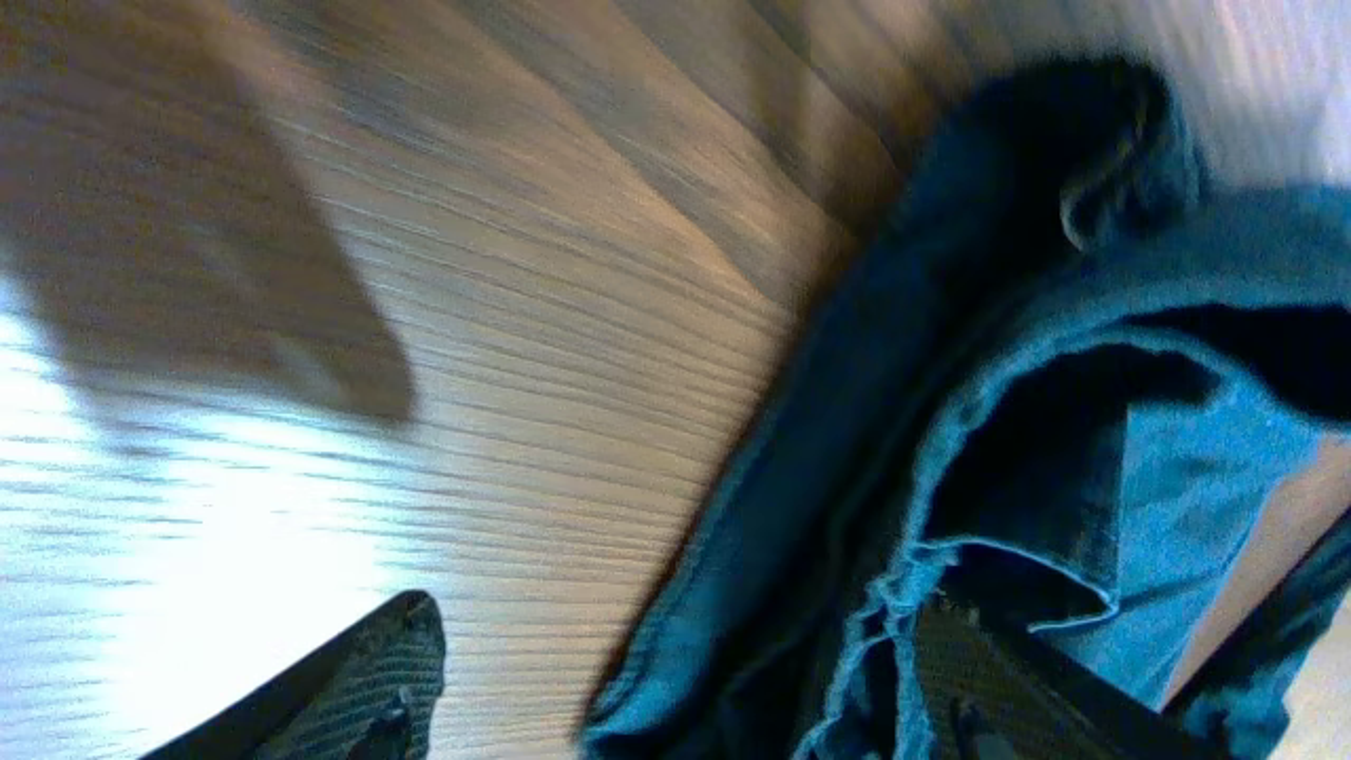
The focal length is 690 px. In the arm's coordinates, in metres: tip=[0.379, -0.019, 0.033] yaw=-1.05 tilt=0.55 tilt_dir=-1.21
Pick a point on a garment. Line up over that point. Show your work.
Garment: at (1052, 400)
Going straight down, the gripper lands at: (553, 457)
Offset right in the image ~ 0.109 m
Offset up in the image ~ -0.006 m (measured in the arm's xy plane; from this camera angle, the point appears above the landing spot)
Image right, in the arm's axes = (cos(yaw), sin(yaw)) = (cos(-1.05), sin(-1.05)) = (0.498, -0.867)
Image up, in the arm's axes = (-sin(yaw), cos(yaw)) = (0.867, 0.498)
Move = offset right * image right + offset up * image up = 0.109 * (0.498, -0.867) + (-0.006) * (0.867, 0.498) = (0.049, -0.097) m
New position = tip + move = (0.379, -0.019) + (0.049, -0.097) = (0.428, -0.116) m
Length of the move = sqrt(0.049**2 + (-0.097)**2) = 0.109 m
Lined up before the move (within 0.02 m)? 0.109 >= 0.02, so no
